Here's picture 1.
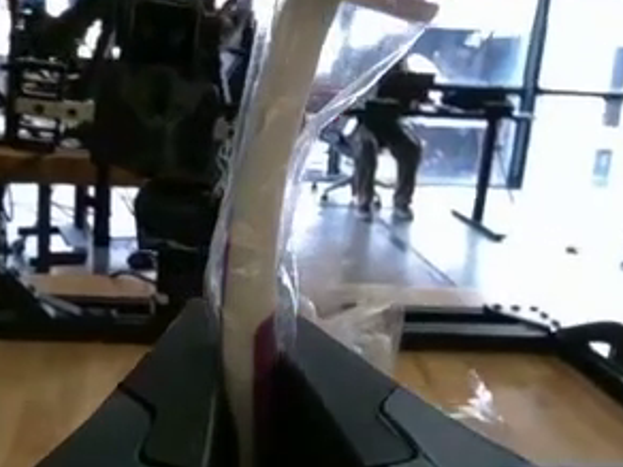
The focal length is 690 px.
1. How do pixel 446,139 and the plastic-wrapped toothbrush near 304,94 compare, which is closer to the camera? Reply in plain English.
The plastic-wrapped toothbrush near 304,94 is closer.
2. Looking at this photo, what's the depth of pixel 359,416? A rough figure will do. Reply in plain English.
7 cm or so.
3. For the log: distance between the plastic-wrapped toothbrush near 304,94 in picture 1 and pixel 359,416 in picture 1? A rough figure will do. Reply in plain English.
That's roughly 4 cm.
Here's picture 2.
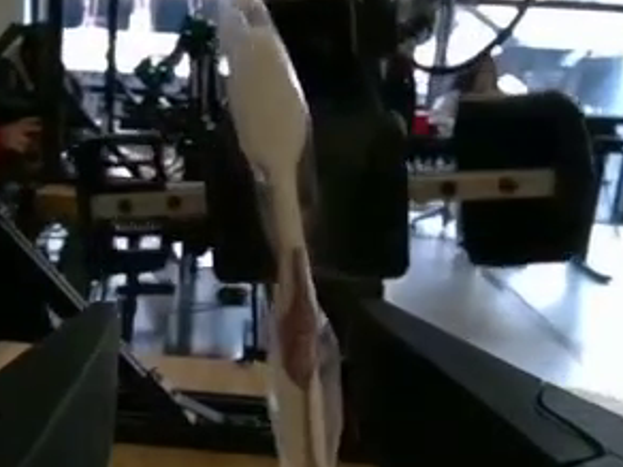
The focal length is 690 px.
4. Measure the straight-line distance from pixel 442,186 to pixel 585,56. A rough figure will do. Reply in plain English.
It comes to 452 cm.
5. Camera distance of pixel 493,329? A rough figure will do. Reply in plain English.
317 cm.
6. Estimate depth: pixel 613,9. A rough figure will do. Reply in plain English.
Roughly 430 cm from the viewpoint.
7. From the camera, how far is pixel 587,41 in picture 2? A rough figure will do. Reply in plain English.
437 cm, roughly.
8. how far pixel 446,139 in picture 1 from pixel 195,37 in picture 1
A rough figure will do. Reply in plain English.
413 cm or so.
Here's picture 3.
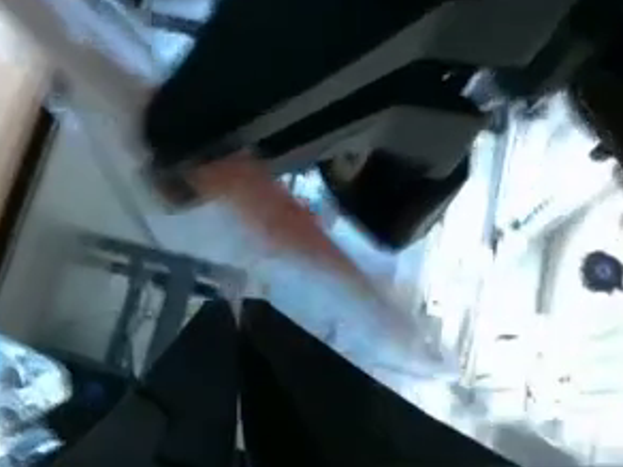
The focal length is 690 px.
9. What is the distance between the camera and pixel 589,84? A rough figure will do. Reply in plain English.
17 cm.
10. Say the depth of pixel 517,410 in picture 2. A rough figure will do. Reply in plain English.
Roughly 8 cm from the viewpoint.
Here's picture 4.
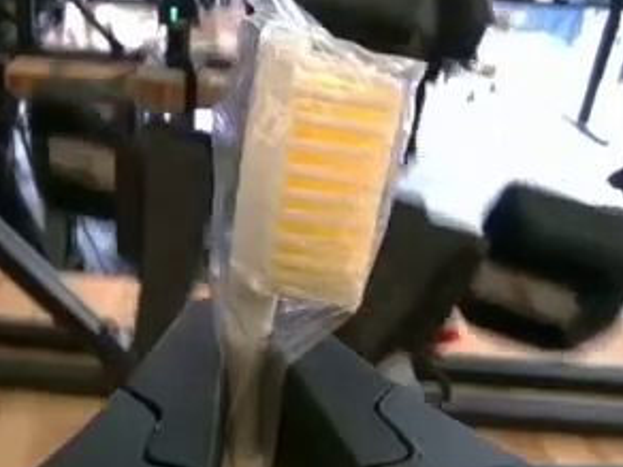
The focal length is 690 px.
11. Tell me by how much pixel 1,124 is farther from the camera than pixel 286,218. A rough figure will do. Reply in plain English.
142 cm more distance.
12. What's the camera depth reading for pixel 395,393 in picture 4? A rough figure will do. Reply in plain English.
I'd estimate 8 cm.
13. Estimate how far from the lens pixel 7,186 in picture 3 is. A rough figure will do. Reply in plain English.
That's 56 cm.
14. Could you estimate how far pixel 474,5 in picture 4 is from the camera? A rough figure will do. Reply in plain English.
Maybe 18 cm.
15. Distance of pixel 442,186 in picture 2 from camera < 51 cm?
yes
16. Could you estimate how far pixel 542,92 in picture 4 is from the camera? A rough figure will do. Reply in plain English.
Depth: 425 cm.
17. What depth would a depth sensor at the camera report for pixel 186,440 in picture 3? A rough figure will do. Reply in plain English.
Roughly 6 cm from the viewpoint.
